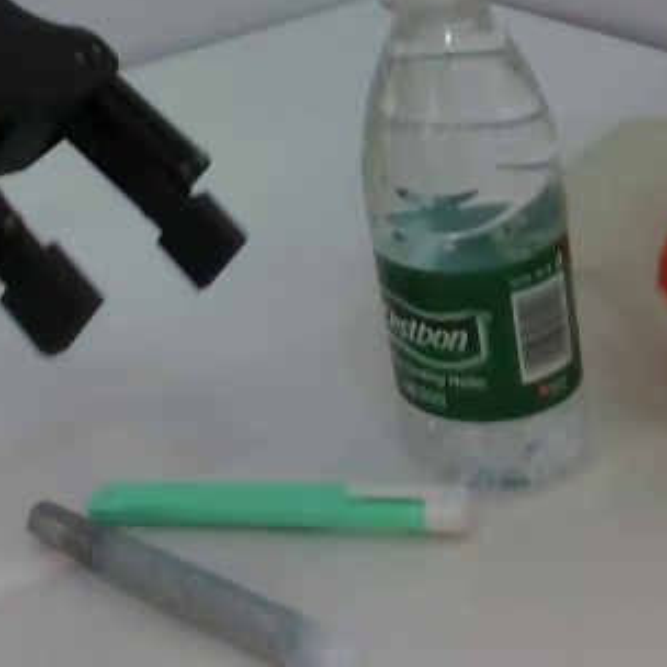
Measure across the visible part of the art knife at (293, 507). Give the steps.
Real size ≈ 12.3 cm
Endpoints: (88, 503), (466, 511)
Size in the image = √((466 - 88)² + (511 - 503)²) = 378 px
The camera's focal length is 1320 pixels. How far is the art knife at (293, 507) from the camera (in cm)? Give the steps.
Distance = focal length · real size / size in the image = 1320 · 12.3 / 378 = 43.0 cm
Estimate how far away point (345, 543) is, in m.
0.411
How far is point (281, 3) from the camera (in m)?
0.980
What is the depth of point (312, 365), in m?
0.517
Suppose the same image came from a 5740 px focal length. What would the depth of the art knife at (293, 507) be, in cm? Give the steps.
Distance = focal length · real size / size in the image = 5740 · 12.3 / 378 = 186.8 cm
